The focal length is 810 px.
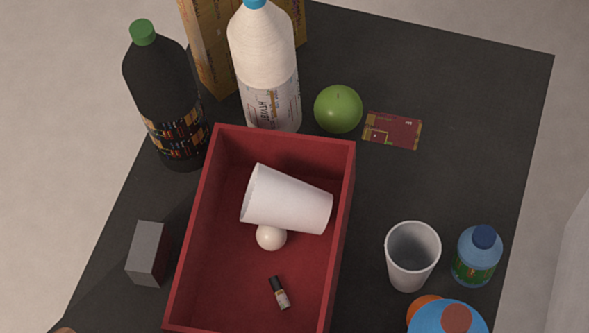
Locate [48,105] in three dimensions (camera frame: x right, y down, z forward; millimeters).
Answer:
(-627, -157, 2074)

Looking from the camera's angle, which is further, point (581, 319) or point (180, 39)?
point (180, 39)

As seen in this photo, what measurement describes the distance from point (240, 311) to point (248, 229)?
125mm

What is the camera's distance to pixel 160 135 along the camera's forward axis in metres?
1.148

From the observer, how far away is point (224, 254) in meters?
1.179

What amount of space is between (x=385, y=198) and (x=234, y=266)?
0.802ft

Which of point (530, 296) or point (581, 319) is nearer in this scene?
point (581, 319)

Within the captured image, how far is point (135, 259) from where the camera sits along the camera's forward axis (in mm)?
1118

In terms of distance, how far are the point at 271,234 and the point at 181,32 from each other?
3.725 ft

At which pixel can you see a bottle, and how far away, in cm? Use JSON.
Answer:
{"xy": [167, 98], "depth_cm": 105.9}

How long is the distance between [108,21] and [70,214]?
1.859 feet

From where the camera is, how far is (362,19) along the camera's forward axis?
1.360 metres

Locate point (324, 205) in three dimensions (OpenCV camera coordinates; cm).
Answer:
(4.2, 5.4, 111.6)

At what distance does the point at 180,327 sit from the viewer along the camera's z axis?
101.4 centimetres

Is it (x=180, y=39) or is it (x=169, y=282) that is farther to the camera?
(x=180, y=39)

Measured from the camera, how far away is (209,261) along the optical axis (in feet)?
3.857

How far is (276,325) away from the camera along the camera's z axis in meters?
1.127

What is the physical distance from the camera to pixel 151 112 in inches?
42.86

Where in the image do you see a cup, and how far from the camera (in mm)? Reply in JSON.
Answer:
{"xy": [285, 202], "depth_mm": 1099}

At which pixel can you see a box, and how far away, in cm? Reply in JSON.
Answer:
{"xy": [148, 253], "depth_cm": 112.1}
